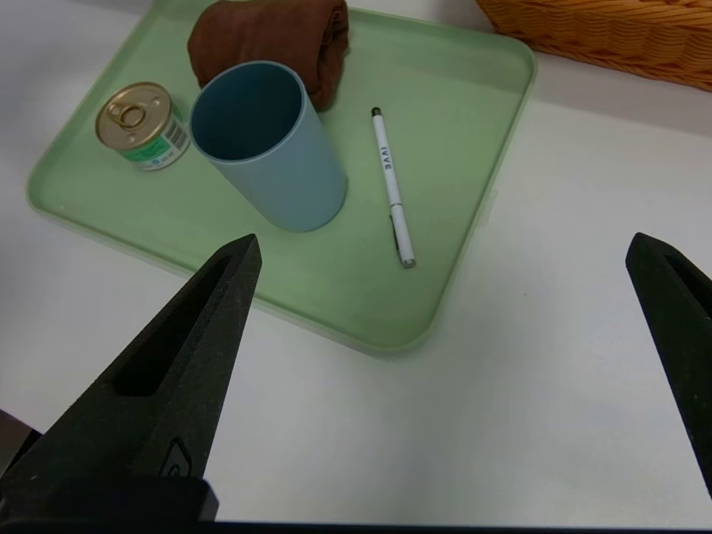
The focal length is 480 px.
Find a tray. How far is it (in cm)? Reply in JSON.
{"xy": [444, 75], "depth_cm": 38.6}
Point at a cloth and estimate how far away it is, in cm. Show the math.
Location: (289, 32)
Edge pixels: (189, 55), (343, 55)
Size in pixels = 343 - 189 = 154 px
Actual size ≈ 12.1 cm
Depth = focal length * actual size / size in pixels = 480 * 12.1 / 154 = 37.7 cm
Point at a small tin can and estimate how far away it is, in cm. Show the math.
Location: (141, 130)
Edge pixels: (120, 89), (158, 168)
Size in pixels = sqrt((158 - 120)^2 + (168 - 89)^2) = 88 px
Actual size ≈ 7.4 cm
Depth = focal length * actual size / size in pixels = 480 * 7.4 / 88 = 40.4 cm
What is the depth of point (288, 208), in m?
0.317
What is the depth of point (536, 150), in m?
0.352
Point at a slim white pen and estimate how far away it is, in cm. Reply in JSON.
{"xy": [401, 232], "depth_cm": 33.5}
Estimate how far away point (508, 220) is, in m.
0.336
